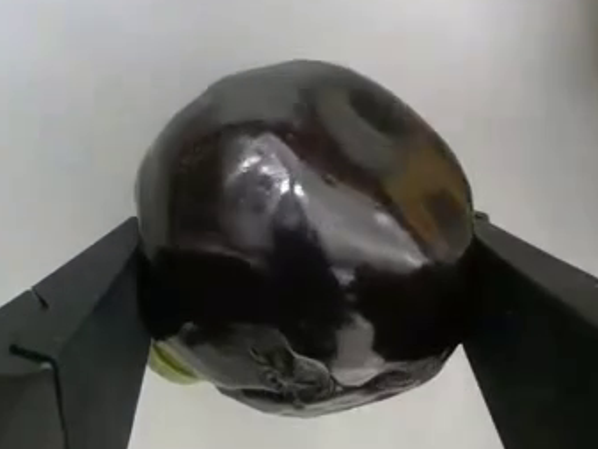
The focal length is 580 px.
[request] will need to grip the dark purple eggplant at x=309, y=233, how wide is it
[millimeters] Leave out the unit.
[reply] 52
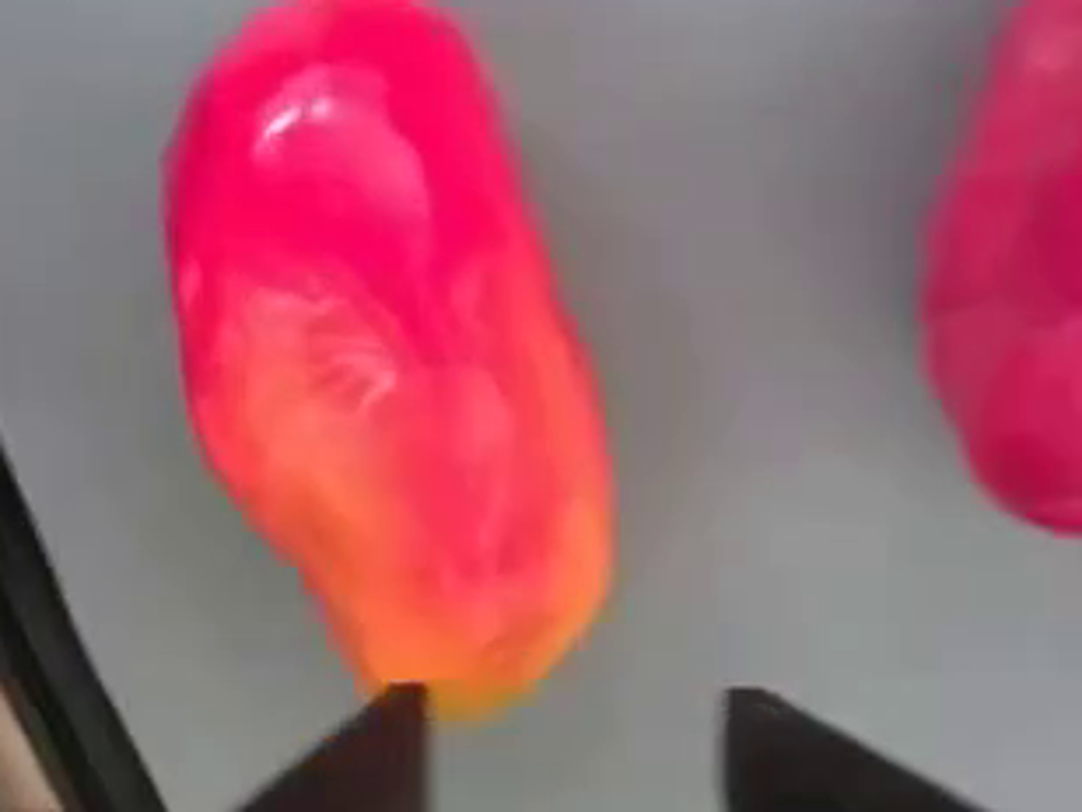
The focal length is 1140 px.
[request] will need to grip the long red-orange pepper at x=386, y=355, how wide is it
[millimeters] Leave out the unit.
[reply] 52
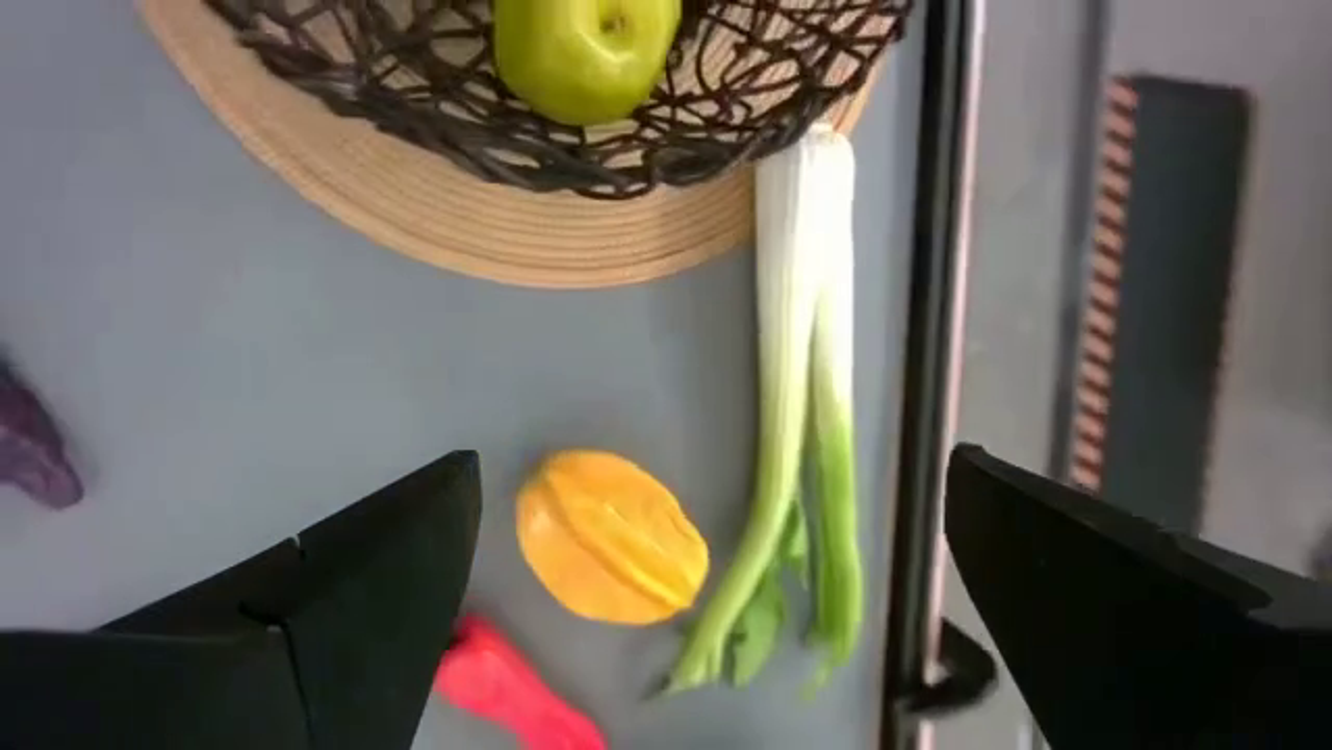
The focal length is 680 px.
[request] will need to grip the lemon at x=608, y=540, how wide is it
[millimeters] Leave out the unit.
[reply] 98
